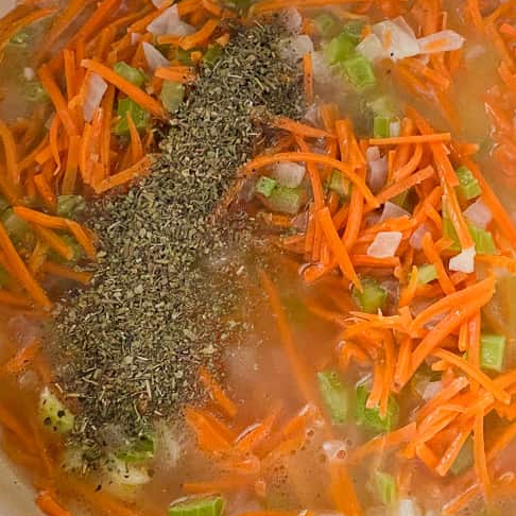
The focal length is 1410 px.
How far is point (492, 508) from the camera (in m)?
0.36
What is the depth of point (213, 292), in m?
0.36
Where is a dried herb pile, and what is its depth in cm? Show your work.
Location: (172, 253)
Edges: (85, 456), (268, 23)
Apparent span = √((268 - 85)² + (456 - 23)²) = 470 px
Actual span ≈ 12.0 cm
Depth = focal length × actual span / apparent span = 1410 × 12.0 / 470 = 36.0 cm
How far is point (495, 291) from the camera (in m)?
0.37
